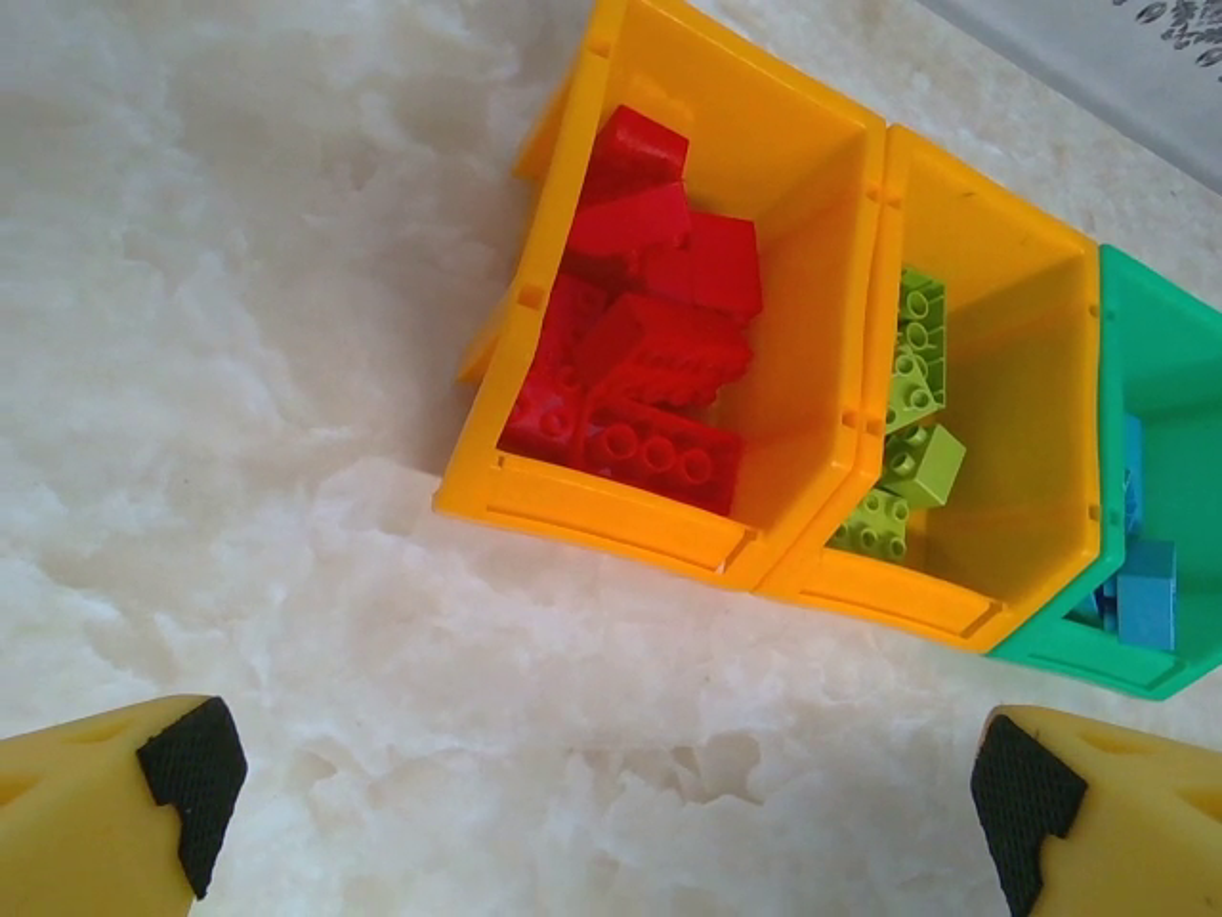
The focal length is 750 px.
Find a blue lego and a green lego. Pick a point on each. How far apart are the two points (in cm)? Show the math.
Blue lego: pixel (1148, 574), depth ≈ 31.9 cm
Green lego: pixel (923, 459), depth ≈ 31.9 cm
Offset in the image plane ≈ 11.0 cm
Depth offset = 31.9 - 31.9 = 0.0 cm
Total distance = √(offset in the image plane² + depth offset²) = √(11.0² + 0.0²) = 11.0 cm
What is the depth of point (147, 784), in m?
0.077
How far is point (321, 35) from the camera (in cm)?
28.0
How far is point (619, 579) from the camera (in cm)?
29.0
